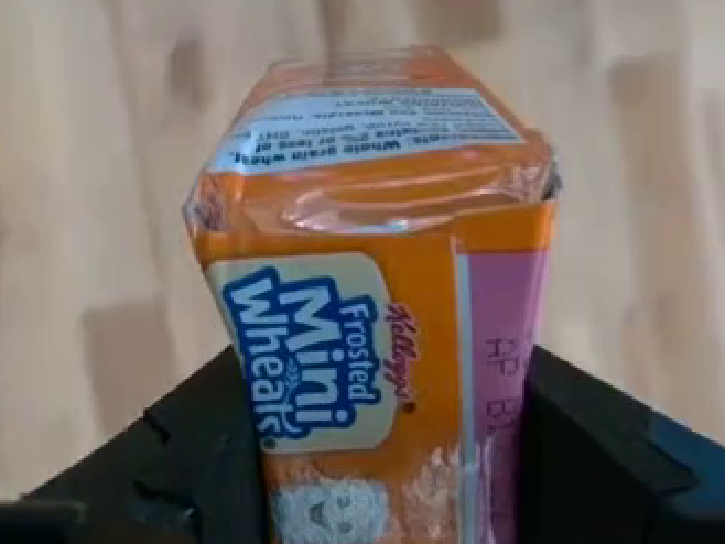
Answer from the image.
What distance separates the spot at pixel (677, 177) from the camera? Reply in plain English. It's about 351 mm away.
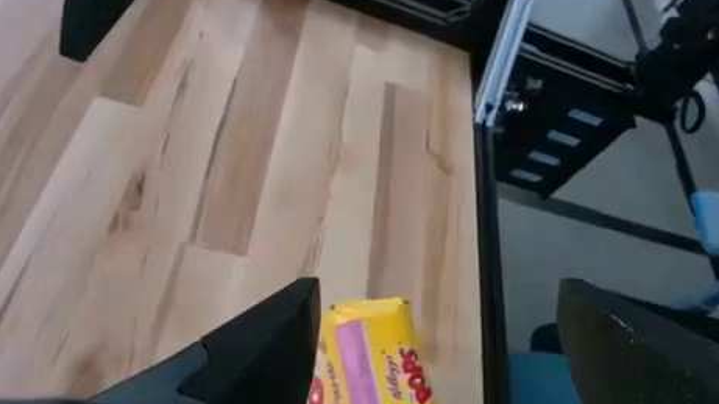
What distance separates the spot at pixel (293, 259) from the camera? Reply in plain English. It's about 368 mm away.
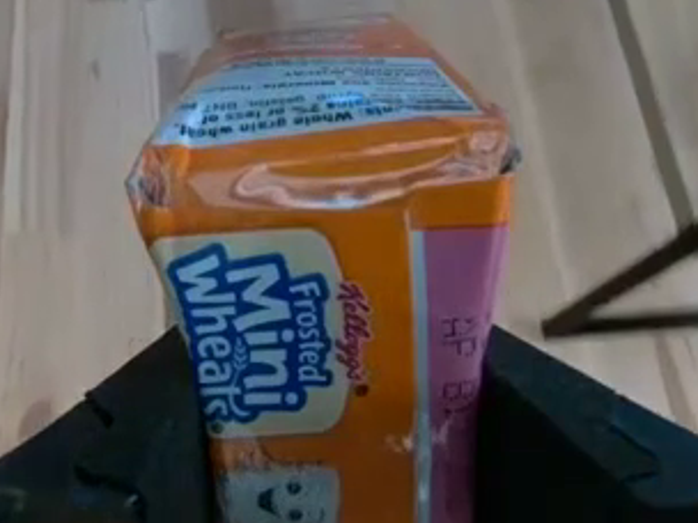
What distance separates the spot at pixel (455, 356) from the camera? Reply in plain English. It's about 83 mm away.
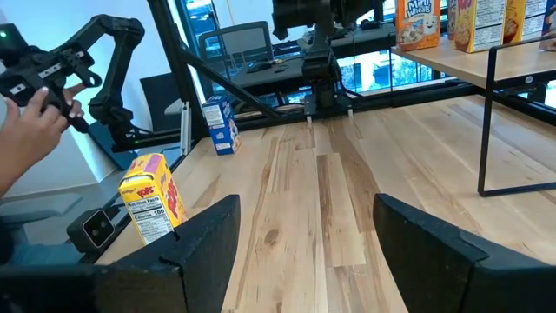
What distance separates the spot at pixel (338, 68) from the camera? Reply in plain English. It's about 710 mm away.
